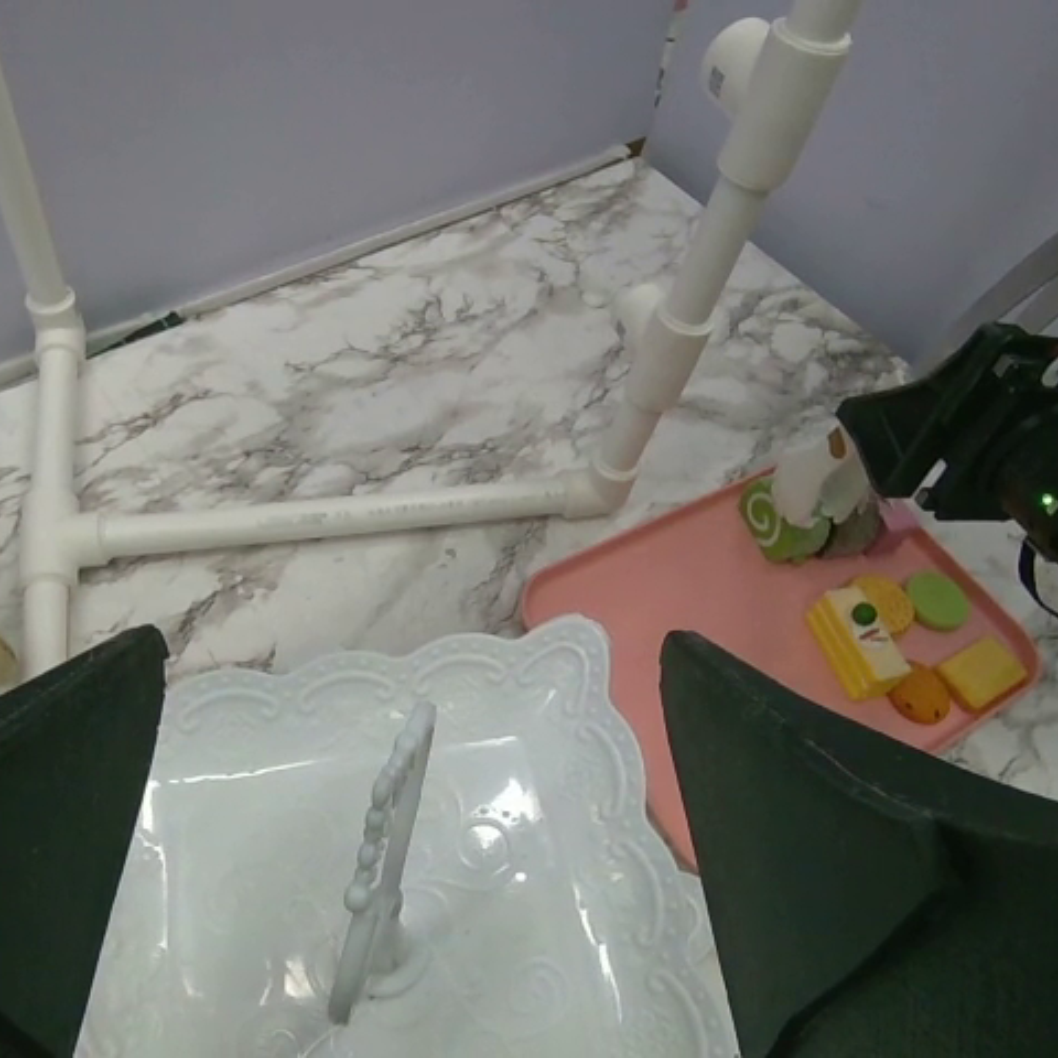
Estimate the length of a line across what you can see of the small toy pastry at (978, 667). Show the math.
Actual size ≈ 3.6 cm
Edge pixels: (966, 649), (999, 698)
Size in the image = √((999 - 966)² + (698 - 649)²) = 59 px
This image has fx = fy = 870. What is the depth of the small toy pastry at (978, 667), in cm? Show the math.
Distance = focal length · actual size / size in the image = 870 · 3.6 / 59 = 53.1 cm
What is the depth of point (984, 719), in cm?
55.1
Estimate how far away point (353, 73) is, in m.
0.643
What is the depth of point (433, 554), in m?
0.579
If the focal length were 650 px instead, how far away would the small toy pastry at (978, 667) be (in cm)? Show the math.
Distance = focal length · actual size / size in the image = 650 · 3.6 / 59 = 39.7 cm
